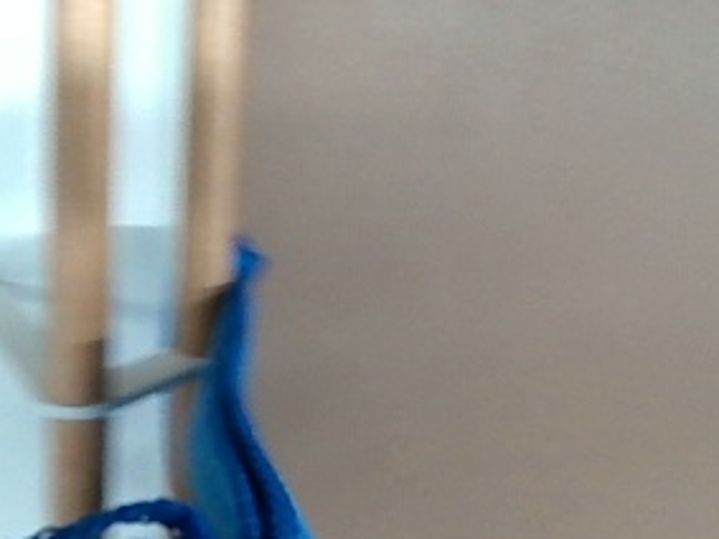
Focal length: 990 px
Input: Taking the spot at pixel (90, 26) as the reference, how far behind it is the spot at pixel (517, 476) in depth, in cm? Just the number.
Output: 26.8
Input: Would you say the spot at pixel (19, 57) or the spot at pixel (638, 291) is farther from the camera?
Output: spot at pixel (638, 291)
Input: Depth to the rods at (80, 105), please. In cm, please. Just the number.
Output: 21.7
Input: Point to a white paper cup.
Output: No white paper cup visible.
